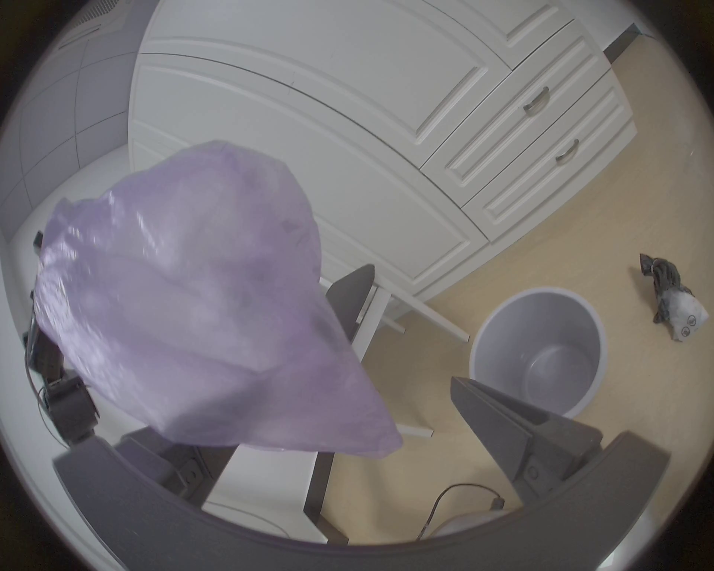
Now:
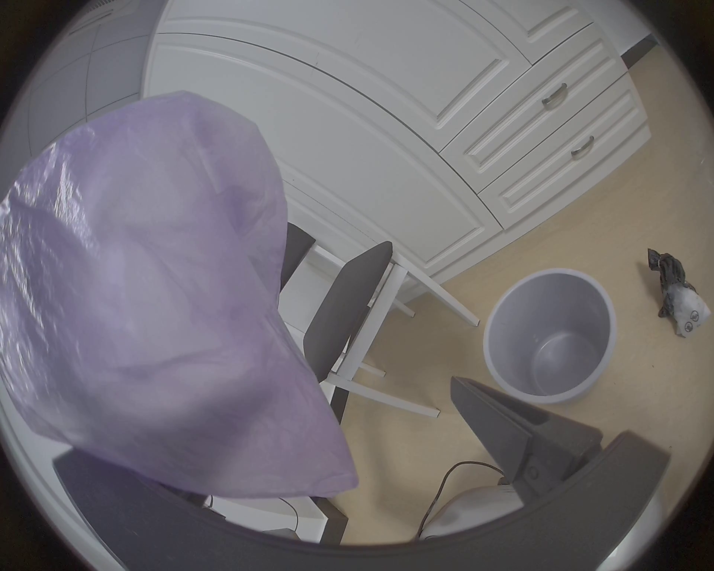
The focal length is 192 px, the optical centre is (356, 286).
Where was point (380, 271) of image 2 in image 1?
[365, 292]
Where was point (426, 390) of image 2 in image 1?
[419, 408]
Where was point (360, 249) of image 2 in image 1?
[346, 268]
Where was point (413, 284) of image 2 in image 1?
[398, 304]
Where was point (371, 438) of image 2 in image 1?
[366, 458]
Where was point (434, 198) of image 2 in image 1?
[417, 215]
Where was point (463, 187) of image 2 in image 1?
[446, 202]
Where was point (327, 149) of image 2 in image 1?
[307, 170]
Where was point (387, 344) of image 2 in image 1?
[379, 362]
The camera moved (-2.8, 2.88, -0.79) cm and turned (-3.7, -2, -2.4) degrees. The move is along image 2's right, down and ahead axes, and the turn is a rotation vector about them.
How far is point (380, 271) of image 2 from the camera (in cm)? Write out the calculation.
In image 1: (365, 292)
Lens distortion: small
Corrected for the turn = (365, 292) rotated by (3.7, 2, 2.4) degrees = (372, 280)
Parallax in y = 280 - 271 = 9 px, too small to triangulate
Depth ≈ 44.2 cm
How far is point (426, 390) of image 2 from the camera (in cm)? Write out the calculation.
In image 1: (419, 408)
Lens distortion: too large to triangulate
Depth ≈ 62.6 cm
